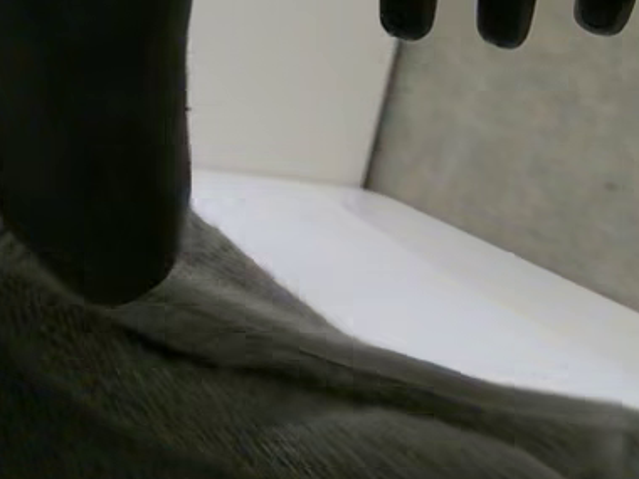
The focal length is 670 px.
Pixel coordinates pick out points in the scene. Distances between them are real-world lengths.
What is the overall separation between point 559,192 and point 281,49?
0.348m

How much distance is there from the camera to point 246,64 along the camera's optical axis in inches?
29.08

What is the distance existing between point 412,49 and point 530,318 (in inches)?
18.07

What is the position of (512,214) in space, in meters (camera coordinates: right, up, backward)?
(0.206, 0.027, -0.691)

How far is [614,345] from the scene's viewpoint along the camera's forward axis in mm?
473

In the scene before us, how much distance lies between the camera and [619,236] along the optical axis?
22.95 inches

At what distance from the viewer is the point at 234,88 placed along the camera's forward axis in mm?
741

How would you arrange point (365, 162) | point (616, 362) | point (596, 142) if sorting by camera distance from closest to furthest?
point (616, 362)
point (596, 142)
point (365, 162)

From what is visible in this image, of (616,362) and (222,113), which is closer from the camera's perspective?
(616,362)

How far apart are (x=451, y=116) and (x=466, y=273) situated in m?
0.270

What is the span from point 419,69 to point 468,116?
0.113 meters

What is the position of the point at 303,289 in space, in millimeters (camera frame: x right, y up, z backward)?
(-10, -37, -489)

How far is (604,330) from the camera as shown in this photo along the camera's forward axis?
50.1 cm

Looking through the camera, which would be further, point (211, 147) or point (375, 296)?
point (211, 147)

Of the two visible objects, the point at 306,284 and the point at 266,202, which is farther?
the point at 266,202

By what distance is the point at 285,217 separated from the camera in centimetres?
63.1

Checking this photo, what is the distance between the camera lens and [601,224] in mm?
599

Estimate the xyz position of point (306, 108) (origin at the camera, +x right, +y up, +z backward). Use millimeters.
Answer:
(-14, 159, -805)

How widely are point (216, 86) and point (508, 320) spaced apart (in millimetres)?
415

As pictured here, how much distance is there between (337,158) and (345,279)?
1.217 ft

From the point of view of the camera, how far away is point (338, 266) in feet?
1.754

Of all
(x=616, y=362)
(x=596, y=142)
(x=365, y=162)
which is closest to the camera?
(x=616, y=362)

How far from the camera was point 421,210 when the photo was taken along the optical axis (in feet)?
2.655
